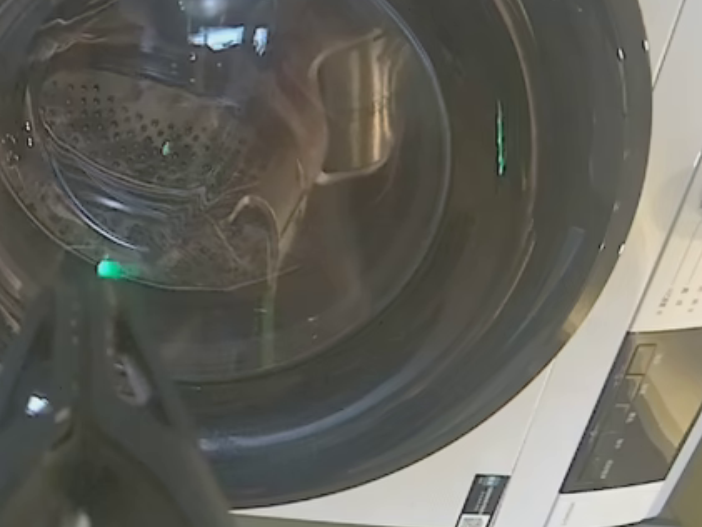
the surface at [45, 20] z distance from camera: 41.2cm
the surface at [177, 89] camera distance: 45.9cm
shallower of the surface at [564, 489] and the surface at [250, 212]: the surface at [250, 212]
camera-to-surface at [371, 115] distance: 47.5cm
